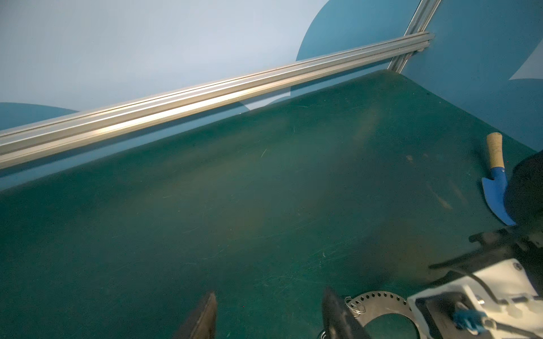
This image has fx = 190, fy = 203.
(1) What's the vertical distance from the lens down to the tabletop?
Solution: 10.4 in
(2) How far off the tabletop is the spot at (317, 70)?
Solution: 2.5 in
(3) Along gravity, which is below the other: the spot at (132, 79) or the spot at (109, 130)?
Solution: The spot at (109, 130)
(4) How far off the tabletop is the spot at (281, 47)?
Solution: 4.0 in
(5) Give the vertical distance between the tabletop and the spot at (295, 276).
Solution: 0.0 in
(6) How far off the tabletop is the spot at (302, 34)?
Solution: 4.6 in
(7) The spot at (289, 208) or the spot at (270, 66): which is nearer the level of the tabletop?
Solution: The spot at (289, 208)
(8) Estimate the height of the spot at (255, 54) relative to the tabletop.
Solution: 3.9 in
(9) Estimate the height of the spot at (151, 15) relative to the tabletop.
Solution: 6.6 in
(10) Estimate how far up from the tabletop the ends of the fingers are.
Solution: 6.2 in
